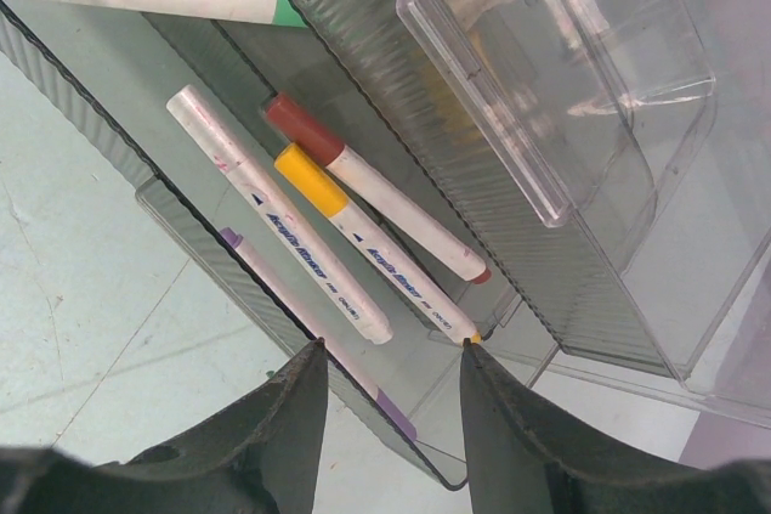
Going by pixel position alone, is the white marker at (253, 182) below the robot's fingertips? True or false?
False.

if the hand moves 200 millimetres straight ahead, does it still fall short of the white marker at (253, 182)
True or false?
false

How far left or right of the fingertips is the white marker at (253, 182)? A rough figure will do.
The sideways correction needed to align the end effector with the white marker at (253, 182) is 5 centimetres left.

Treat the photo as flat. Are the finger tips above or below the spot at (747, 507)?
In the photo, the finger tips are above the spot at (747, 507).

